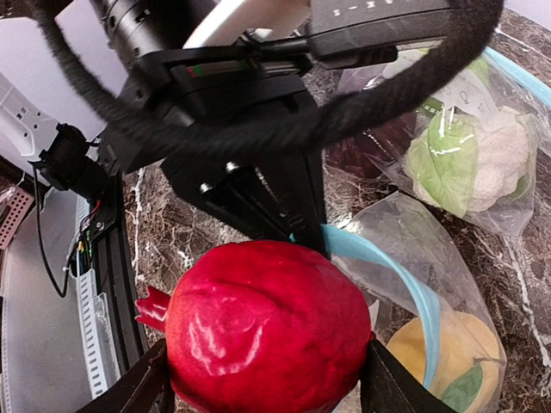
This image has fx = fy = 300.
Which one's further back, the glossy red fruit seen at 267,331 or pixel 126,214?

pixel 126,214

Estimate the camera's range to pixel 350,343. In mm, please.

about 77 millimeters

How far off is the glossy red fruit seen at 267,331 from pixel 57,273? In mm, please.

about 528 millimeters

